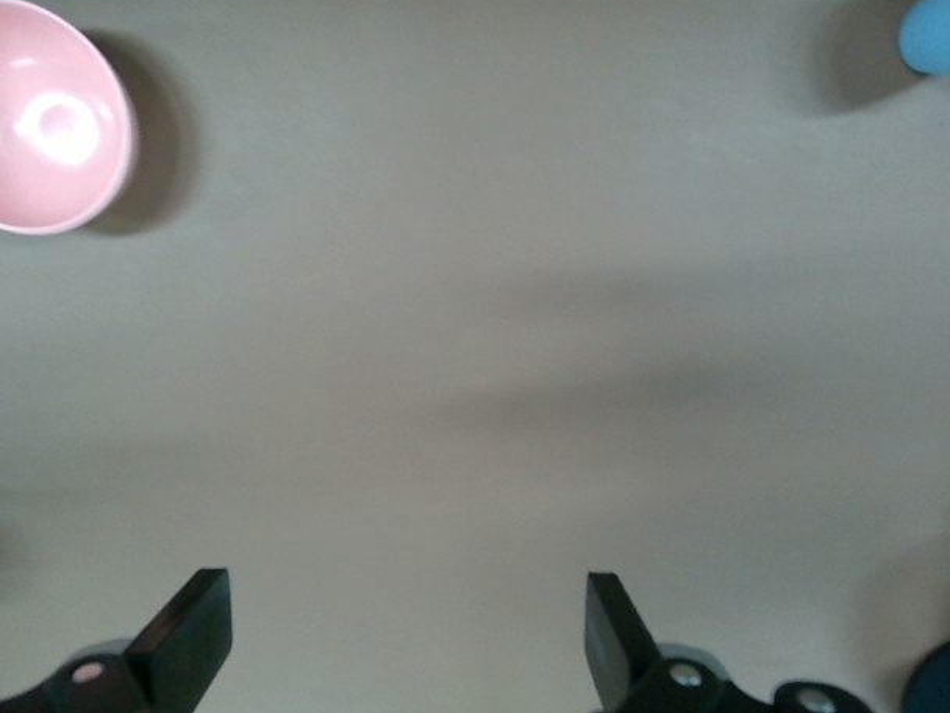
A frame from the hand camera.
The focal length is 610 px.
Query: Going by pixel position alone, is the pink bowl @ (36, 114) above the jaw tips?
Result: Yes.
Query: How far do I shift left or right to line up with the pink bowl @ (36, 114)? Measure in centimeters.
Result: To line the gripper up with the pink bowl @ (36, 114), it needs to move 26.7 cm left.
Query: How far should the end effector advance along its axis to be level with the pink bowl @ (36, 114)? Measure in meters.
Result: Moving straight along its axis, the tool tip reaches the level of the pink bowl @ (36, 114) after 0.266 m.
